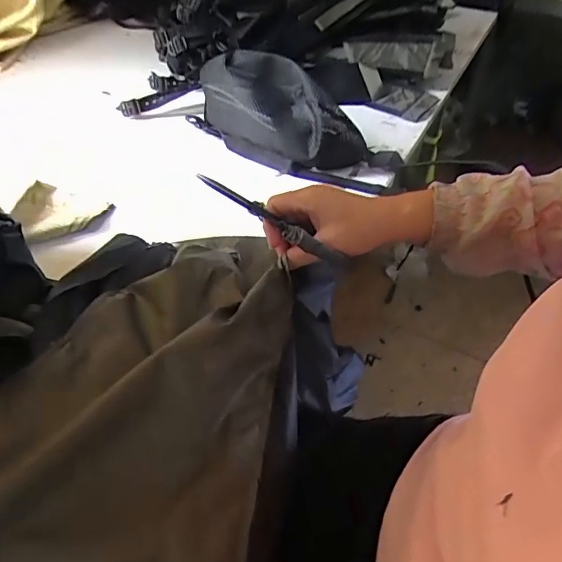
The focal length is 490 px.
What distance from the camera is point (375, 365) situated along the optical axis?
137.4 centimetres

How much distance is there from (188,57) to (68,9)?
44.9 centimetres

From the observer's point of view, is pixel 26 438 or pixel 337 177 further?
pixel 337 177

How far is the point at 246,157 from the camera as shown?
0.742m

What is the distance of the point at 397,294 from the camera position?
4.929 ft

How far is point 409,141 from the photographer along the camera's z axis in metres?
0.801

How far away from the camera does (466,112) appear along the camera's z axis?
62.09 inches

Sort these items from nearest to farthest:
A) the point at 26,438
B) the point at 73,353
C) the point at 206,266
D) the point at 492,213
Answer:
the point at 26,438, the point at 73,353, the point at 492,213, the point at 206,266

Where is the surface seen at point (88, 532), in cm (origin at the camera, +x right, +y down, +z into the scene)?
(-12.2, 15.9, 31.2)

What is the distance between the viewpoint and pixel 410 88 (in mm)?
897

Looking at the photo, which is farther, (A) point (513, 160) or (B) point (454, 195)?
(A) point (513, 160)

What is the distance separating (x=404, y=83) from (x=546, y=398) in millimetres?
769

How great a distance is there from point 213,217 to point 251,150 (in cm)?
35.6

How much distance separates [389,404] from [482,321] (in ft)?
1.351

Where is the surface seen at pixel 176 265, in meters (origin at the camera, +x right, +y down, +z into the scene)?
(-0.100, -0.015, 0.474)

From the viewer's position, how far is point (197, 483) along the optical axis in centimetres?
34.9

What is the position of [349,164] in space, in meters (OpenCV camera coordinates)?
(0.101, -0.171, 0.727)

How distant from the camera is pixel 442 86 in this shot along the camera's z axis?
0.913m

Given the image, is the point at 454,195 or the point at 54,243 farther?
the point at 54,243

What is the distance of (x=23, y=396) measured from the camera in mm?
349

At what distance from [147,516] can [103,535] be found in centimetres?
2.9

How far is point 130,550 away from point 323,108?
574 millimetres

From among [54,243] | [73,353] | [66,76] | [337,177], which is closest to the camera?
[73,353]
